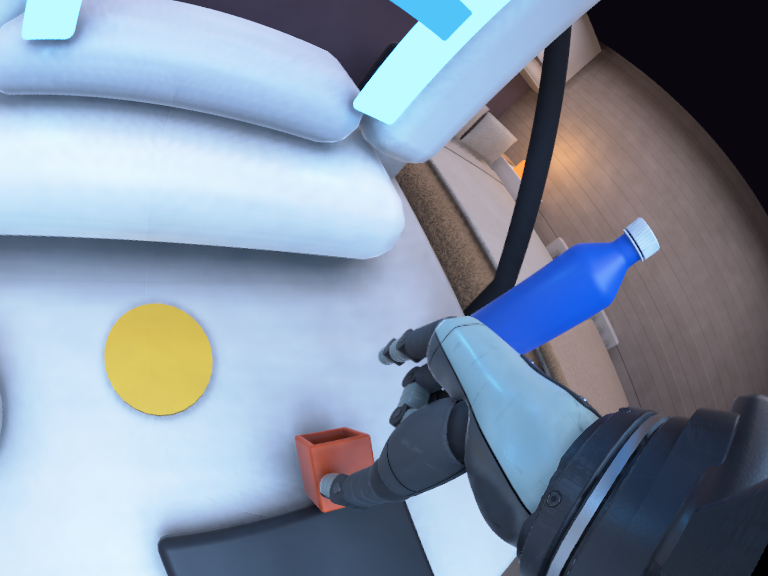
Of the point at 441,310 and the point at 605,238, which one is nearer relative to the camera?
the point at 441,310

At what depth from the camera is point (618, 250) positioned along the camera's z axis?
206 millimetres

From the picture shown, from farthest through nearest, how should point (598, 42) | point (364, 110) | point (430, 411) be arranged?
point (598, 42) > point (364, 110) > point (430, 411)

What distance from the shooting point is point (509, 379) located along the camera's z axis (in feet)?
0.279

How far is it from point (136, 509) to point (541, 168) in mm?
520

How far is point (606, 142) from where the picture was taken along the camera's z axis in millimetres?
2119

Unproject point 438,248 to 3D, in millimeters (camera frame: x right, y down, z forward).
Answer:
(249, -180, 1364)

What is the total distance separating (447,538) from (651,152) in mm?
3189

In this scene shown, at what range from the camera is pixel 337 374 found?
0.250 metres

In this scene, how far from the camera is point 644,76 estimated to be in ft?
5.463

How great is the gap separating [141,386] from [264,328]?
10.9 cm

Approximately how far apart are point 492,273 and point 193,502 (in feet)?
4.123

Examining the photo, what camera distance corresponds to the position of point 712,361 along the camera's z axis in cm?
139.6

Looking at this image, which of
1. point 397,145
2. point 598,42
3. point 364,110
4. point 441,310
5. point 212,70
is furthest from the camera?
point 598,42

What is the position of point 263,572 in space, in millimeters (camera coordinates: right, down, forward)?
(-69, 164, 110)

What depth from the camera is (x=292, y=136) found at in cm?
22.0

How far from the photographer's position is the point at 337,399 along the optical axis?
9.30 inches

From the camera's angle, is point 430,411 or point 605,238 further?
point 605,238

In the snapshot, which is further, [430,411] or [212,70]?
[212,70]

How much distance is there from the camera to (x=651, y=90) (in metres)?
1.651

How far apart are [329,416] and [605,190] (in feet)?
9.950

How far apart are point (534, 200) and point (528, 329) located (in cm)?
20.6

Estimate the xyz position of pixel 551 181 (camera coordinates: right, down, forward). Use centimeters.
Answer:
(167.2, -106.3, 259.2)
